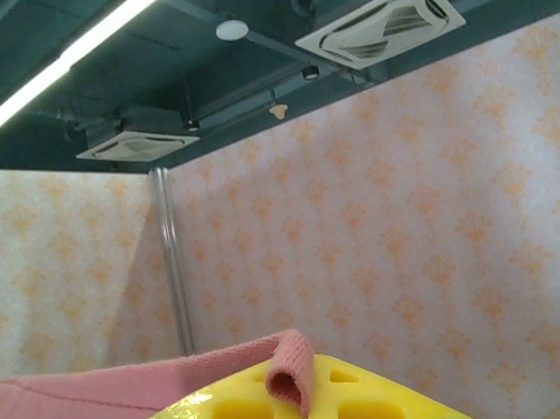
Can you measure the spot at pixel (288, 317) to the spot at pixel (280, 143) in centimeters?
36.4 centimeters
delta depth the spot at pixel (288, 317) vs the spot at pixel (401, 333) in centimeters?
15.0 centimeters
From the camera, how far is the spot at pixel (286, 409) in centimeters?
6.8 centimeters
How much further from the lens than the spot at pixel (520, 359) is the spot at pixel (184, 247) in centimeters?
45.4 centimeters
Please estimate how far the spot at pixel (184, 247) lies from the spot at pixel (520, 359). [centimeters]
77.3 centimeters
